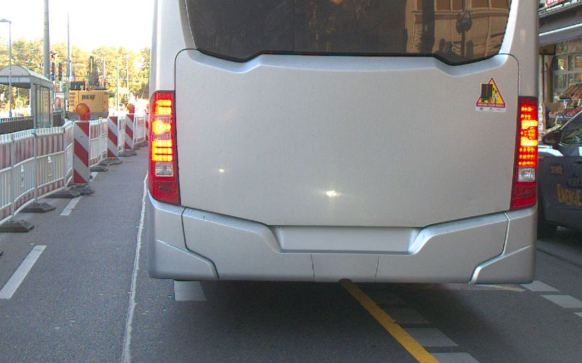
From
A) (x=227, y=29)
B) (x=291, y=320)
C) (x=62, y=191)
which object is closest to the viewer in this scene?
(x=227, y=29)

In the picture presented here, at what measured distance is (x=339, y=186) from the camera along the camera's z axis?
633 centimetres

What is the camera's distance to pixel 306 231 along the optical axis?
6367 millimetres

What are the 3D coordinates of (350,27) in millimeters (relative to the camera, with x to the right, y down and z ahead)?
(376, -921, 6298)

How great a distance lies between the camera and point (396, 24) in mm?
6286

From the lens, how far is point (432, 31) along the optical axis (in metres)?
6.26

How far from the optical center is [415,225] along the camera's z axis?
6382 mm

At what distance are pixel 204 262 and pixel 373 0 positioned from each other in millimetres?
1875

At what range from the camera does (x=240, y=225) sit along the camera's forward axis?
628cm

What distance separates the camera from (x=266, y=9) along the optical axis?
246 inches

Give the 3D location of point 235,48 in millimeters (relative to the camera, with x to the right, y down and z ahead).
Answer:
(-345, -787, 6228)

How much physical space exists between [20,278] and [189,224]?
301 cm

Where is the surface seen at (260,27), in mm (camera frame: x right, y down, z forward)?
(-190, -911, 6215)

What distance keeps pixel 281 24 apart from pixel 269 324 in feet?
5.81

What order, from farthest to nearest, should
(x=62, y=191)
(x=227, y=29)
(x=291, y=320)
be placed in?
(x=62, y=191) → (x=291, y=320) → (x=227, y=29)

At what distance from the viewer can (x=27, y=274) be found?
8778mm

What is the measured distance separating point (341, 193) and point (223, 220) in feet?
2.48

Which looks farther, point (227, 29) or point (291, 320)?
point (291, 320)

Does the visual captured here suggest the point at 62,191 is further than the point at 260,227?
Yes

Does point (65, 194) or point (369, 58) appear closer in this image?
point (369, 58)

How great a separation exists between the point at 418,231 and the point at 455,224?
0.24m

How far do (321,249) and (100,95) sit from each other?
57679 millimetres

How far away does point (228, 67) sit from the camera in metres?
6.23
